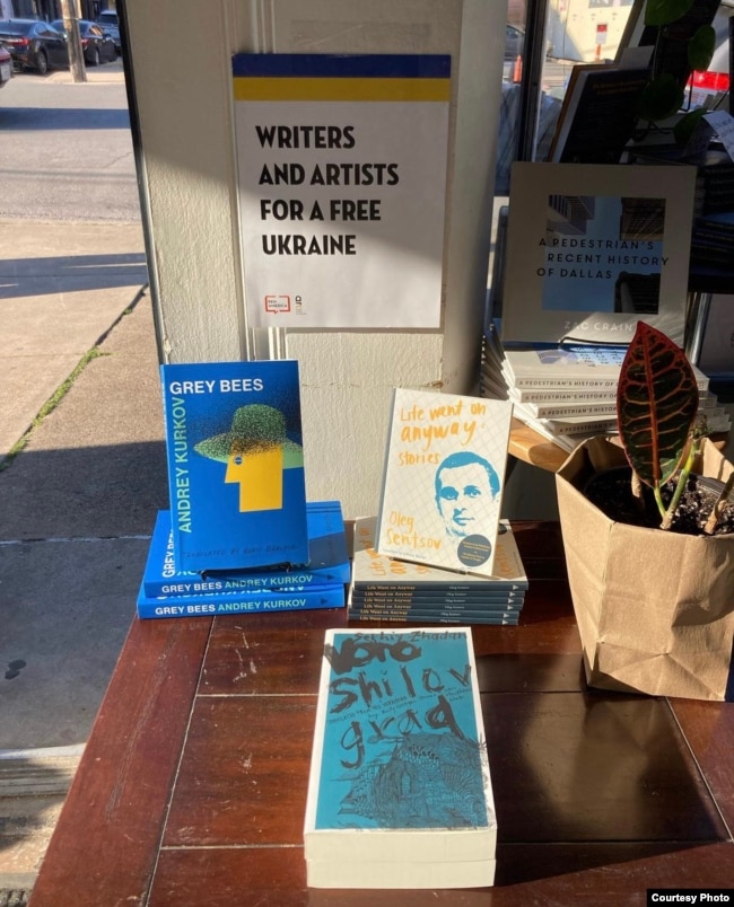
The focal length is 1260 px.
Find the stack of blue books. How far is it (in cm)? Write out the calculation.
Position in the image: (248, 580)
Endpoints: (140, 591), (348, 562)
Size in the image = √((348 - 140)² + (591 - 562)²) = 210 px
True size ≈ 23.5 cm
Depth = focal length × true size / size in the image = 1260 × 23.5 / 210 = 141.0 cm
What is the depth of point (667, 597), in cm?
121.8
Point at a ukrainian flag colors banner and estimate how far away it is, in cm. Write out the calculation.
Position in the image: (341, 187)
Endpoints: (337, 56), (346, 327)
Size in the image = √((346 - 337)² + (327 - 56)²) = 271 px
True size ≈ 31.2 cm
Depth = focal length × true size / size in the image = 1260 × 31.2 / 271 = 145.1 cm
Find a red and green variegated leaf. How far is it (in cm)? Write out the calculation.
Position in the image: (655, 404)
Endpoints: (655, 328), (656, 486)
Size in the image = √((656 - 655)² + (486 - 328)²) = 158 px
True size ≈ 15.7 cm
Depth = focal length × true size / size in the image = 1260 × 15.7 / 158 = 125.2 cm
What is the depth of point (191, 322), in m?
1.515
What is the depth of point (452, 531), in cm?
136.7
